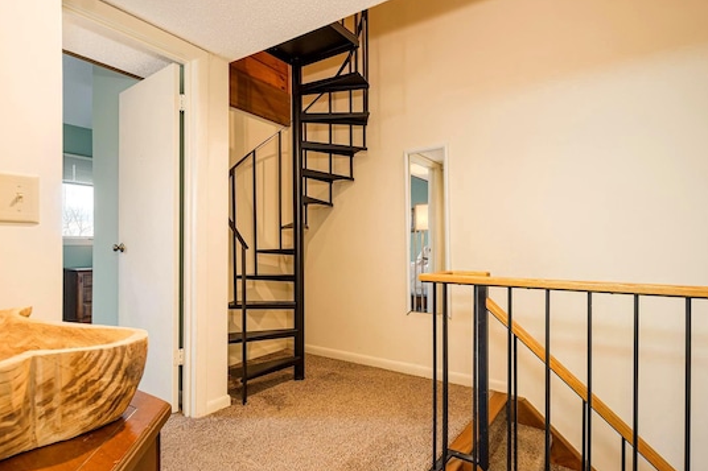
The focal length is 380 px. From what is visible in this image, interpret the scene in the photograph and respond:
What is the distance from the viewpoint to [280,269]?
357 centimetres

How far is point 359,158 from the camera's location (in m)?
3.39

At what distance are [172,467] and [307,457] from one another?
1.97 feet

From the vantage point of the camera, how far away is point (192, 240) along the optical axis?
226 centimetres

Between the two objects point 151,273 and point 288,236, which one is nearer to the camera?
point 151,273

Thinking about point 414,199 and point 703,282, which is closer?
point 703,282

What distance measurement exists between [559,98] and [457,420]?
2.17 meters

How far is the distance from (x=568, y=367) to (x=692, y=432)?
68 centimetres

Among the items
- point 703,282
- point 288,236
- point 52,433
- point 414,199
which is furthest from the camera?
point 288,236

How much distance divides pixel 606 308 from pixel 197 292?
98.6 inches

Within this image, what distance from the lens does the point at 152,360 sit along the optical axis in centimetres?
234

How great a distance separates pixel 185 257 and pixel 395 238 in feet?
5.25

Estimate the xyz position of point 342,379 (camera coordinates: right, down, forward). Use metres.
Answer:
(-0.08, 1.11, 2.90)

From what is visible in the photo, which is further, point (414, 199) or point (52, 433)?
point (414, 199)

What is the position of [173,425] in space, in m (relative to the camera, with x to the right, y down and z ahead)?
(-0.99, 1.06, 2.14)

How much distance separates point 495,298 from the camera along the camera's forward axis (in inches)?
104

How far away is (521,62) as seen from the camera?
2.61m

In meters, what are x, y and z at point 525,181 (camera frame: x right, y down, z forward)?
(1.19, -0.38, 2.57)

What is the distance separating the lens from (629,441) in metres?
2.01

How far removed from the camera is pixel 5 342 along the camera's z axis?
79 centimetres

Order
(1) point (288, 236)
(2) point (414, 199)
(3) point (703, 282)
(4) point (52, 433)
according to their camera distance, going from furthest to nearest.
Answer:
(1) point (288, 236), (2) point (414, 199), (3) point (703, 282), (4) point (52, 433)

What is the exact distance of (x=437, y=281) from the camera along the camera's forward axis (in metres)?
1.62

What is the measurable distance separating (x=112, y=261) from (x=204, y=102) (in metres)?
1.47
